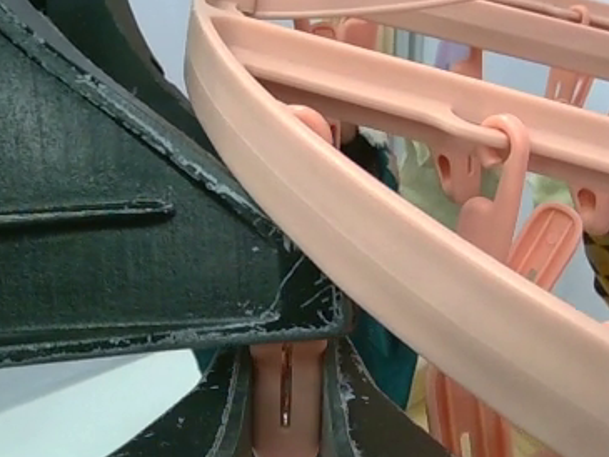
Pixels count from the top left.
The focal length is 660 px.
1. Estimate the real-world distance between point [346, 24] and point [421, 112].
6.1 centimetres.
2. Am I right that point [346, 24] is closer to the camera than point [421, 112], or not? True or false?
False.
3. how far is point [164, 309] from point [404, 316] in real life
4.3 centimetres.
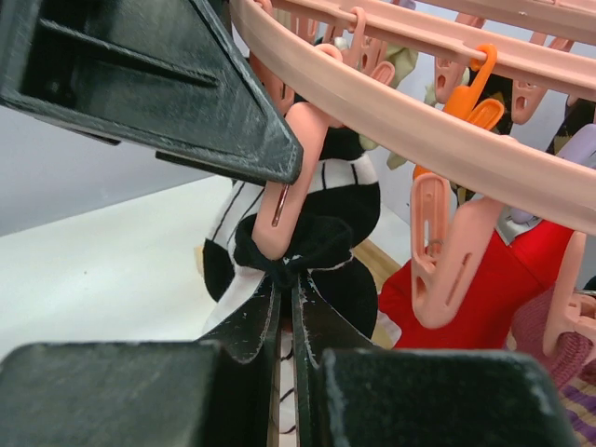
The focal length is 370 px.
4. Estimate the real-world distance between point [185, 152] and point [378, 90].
5.8 centimetres.
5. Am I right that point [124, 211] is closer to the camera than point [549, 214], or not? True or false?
False.
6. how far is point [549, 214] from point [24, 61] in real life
14.4 centimetres.
